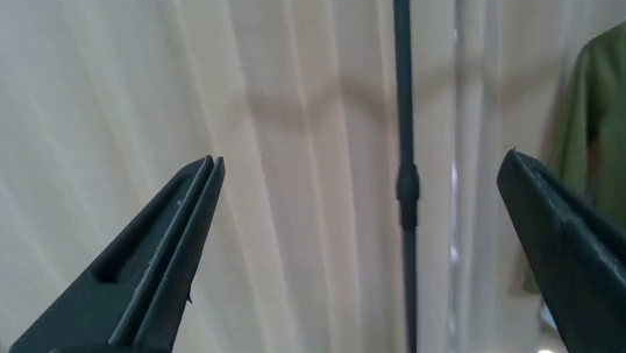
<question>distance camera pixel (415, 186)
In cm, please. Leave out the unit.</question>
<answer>51.1</answer>
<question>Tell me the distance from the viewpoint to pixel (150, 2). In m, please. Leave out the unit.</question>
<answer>0.644</answer>
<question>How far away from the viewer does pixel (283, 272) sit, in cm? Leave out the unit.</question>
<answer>89.9</answer>
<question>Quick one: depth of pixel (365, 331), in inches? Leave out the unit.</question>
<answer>38.6</answer>
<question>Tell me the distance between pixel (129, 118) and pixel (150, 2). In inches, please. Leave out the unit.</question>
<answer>8.5</answer>
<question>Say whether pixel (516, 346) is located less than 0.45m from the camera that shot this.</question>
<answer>no</answer>
